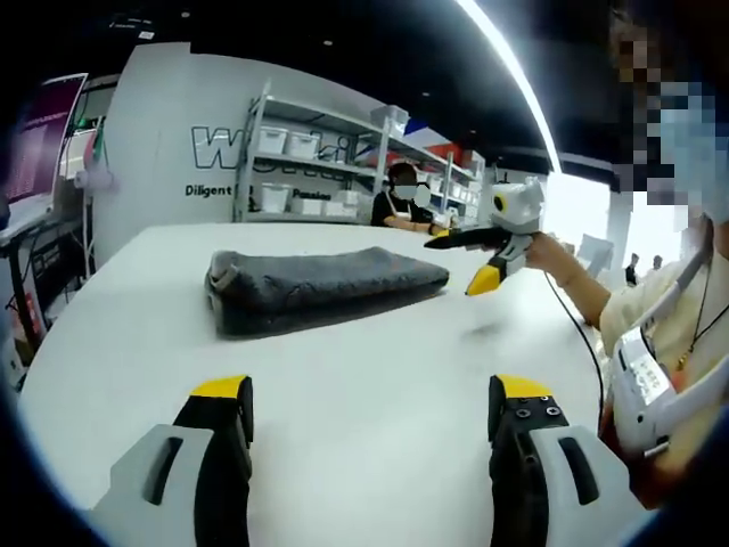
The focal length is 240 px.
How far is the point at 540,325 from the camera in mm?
304

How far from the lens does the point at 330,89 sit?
2.490m

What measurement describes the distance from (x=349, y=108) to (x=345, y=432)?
3.551 meters

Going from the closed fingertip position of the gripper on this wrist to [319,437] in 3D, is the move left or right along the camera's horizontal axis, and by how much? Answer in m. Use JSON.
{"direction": "left", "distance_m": 0.026}

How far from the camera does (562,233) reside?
13.813 feet

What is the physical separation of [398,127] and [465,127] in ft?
6.254

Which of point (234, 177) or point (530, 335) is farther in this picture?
point (234, 177)

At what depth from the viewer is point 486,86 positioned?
2189mm

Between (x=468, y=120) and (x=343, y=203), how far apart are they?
2896 mm

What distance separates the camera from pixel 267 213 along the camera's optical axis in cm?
202.1

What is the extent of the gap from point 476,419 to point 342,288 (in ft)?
0.613

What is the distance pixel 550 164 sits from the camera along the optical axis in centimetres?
409.6

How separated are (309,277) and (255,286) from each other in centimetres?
7.2

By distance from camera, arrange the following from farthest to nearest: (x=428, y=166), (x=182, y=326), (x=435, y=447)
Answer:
(x=428, y=166)
(x=182, y=326)
(x=435, y=447)

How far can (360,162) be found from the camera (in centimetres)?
312.6

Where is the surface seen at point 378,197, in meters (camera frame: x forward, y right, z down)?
(1.798, 0.077, -0.581)

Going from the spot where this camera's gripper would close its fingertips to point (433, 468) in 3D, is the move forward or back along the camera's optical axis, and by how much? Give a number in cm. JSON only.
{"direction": "back", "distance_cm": 2.5}

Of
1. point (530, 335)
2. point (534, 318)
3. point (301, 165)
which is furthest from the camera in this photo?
point (301, 165)

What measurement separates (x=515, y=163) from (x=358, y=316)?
6435 millimetres

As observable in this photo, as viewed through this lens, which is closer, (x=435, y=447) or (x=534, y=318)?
(x=435, y=447)

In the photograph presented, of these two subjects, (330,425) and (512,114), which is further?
(512,114)

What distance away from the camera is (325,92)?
246.3cm

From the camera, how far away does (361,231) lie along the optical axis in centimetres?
110.7

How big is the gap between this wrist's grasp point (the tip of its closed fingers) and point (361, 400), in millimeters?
49

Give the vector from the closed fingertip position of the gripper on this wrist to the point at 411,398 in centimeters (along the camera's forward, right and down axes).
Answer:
(3.5, 3.4, 4.2)

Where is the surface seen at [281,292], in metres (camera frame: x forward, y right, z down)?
(0.218, -0.082, 0.018)

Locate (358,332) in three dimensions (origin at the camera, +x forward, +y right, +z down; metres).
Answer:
(0.246, -0.011, 0.061)
